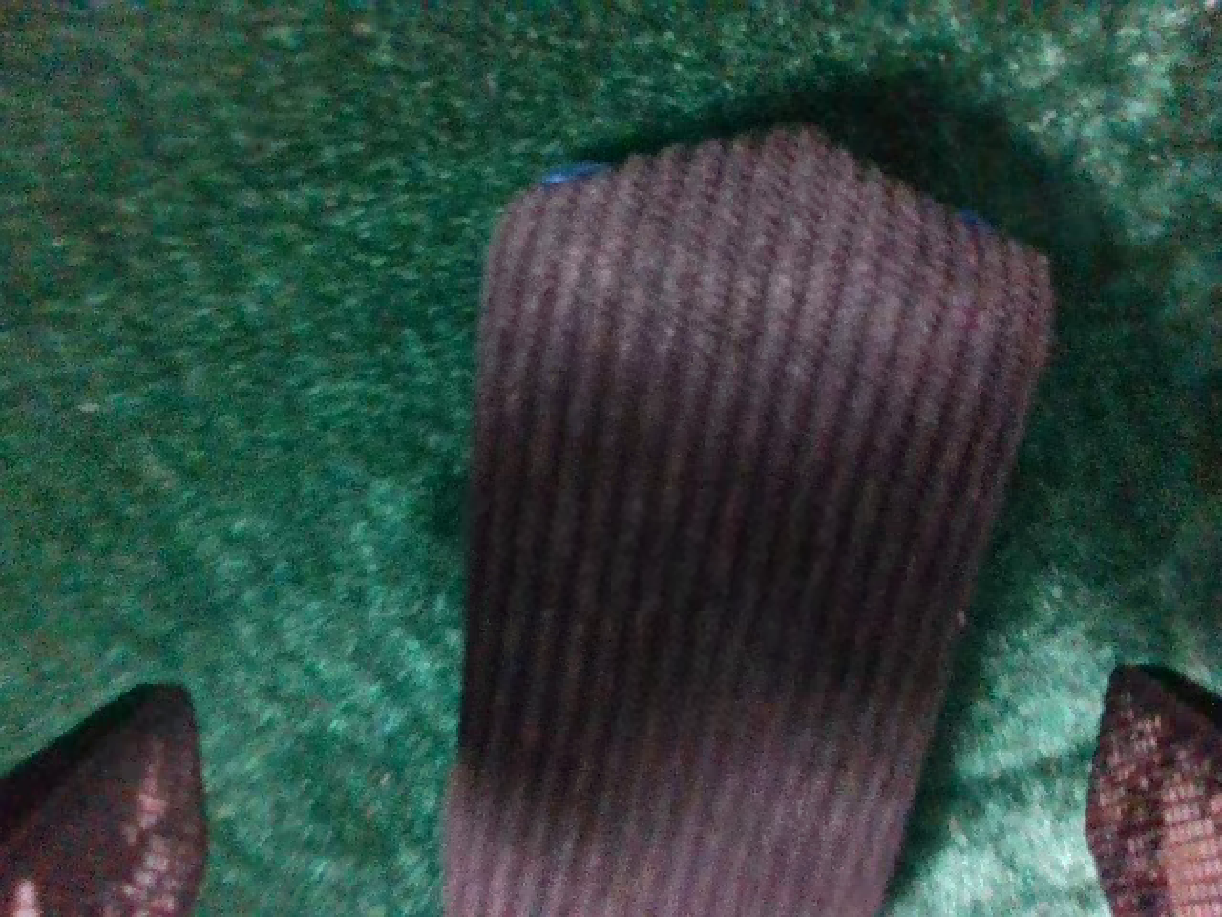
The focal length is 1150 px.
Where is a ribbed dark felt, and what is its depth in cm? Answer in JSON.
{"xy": [760, 363], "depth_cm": 11.1}
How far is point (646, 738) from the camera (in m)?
0.128
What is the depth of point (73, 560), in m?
0.160
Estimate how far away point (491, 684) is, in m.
0.129
